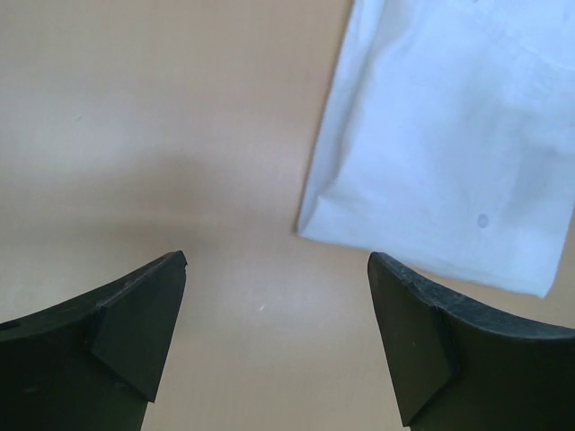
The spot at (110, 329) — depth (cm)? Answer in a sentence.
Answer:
Relative to the camera, the spot at (110, 329) sits at a depth of 8.9 cm.
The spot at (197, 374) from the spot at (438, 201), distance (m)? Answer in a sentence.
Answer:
Measured point to point, the spot at (197, 374) and the spot at (438, 201) are 0.226 m apart.
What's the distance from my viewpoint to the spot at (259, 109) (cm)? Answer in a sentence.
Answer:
The depth of the spot at (259, 109) is 22.9 cm.
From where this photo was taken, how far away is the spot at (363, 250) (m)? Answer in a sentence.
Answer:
In this image, the depth of the spot at (363, 250) is roughly 0.271 m.
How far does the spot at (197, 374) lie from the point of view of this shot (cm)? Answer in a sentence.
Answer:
Along the camera's viewing axis, the spot at (197, 374) is 23.5 cm out.
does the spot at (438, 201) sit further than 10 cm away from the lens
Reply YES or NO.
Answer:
YES
